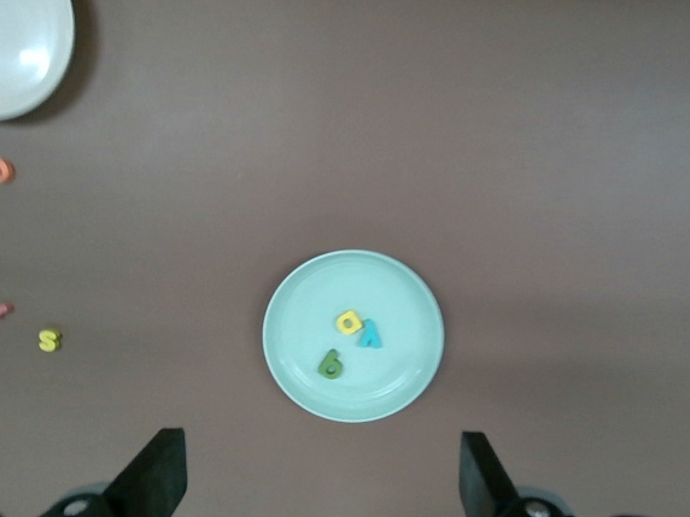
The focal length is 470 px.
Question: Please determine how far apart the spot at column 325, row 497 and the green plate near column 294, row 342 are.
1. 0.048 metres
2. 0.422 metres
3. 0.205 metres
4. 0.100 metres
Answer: 3.

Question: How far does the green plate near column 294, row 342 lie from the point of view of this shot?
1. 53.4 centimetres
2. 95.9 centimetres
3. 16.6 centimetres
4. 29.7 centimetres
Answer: 1.

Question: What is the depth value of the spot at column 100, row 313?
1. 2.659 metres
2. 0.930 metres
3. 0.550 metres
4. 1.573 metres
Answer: 3.

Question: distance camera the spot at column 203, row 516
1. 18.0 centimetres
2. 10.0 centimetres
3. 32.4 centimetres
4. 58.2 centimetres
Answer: 4.

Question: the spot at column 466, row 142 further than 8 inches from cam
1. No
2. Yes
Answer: 2.

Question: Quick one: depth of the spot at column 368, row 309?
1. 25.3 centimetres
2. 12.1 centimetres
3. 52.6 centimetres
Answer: 3.

